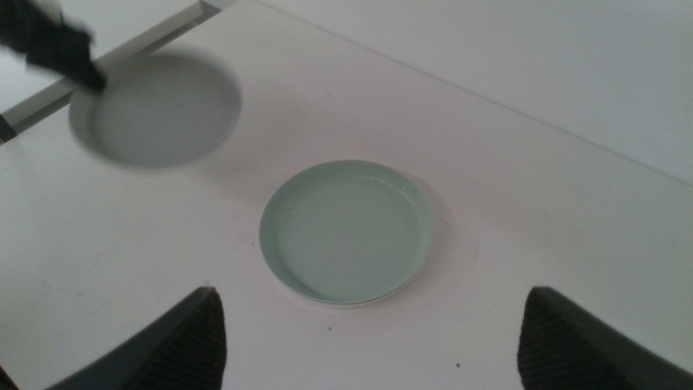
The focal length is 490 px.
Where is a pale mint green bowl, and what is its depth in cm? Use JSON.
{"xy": [348, 222], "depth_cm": 54.7}
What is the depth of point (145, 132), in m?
0.558
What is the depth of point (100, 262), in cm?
53.4
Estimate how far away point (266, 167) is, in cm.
60.7
